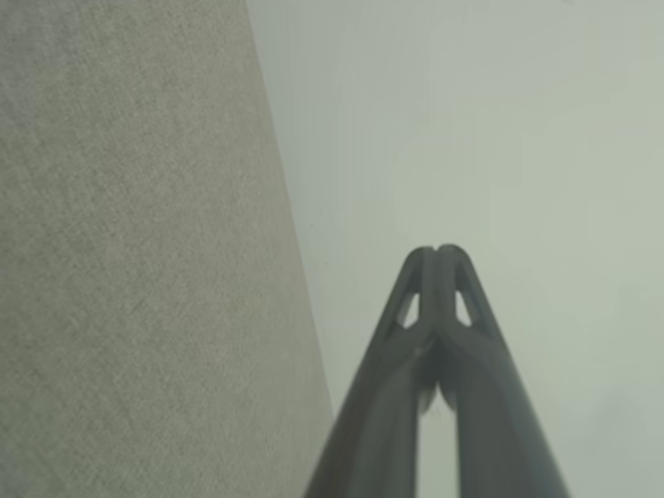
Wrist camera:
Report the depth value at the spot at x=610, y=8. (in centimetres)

Around 46.3 centimetres.

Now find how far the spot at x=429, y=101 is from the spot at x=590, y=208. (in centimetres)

roughly 25.7 centimetres

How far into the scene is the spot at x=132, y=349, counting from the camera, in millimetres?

About 237 millimetres.

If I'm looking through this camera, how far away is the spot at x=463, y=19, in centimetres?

It's roughly 50.8 centimetres from the lens.

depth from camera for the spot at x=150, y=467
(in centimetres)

Roughly 25.1 centimetres.

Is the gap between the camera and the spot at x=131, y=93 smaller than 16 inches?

yes

